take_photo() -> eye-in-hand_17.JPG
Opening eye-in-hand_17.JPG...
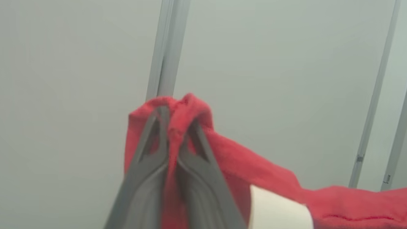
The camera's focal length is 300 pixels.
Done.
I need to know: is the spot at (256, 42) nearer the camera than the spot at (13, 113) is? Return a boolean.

False

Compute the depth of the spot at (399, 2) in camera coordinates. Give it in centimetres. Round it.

116 cm

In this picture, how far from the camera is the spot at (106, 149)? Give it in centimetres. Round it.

65 cm

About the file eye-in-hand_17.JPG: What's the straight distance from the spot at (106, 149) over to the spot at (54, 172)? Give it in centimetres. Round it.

12 cm

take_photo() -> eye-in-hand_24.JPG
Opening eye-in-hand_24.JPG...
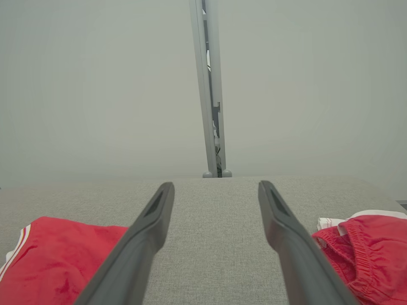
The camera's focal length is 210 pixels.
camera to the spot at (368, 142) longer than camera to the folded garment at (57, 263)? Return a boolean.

True

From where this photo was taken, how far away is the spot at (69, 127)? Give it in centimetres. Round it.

81 cm

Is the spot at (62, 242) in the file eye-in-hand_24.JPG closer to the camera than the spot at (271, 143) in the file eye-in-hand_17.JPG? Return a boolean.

True

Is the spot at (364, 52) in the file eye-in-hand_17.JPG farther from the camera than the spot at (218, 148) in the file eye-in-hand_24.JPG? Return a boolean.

True

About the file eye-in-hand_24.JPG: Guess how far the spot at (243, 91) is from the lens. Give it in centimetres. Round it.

71 cm

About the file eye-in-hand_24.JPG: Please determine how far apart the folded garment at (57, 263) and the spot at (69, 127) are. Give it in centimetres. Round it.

67 cm

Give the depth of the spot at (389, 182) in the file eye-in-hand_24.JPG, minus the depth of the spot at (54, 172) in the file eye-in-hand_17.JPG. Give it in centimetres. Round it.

17 cm

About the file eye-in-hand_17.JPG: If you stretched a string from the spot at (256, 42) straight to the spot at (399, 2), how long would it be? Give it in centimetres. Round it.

72 cm

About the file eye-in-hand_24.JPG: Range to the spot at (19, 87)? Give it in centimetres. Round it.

77 cm

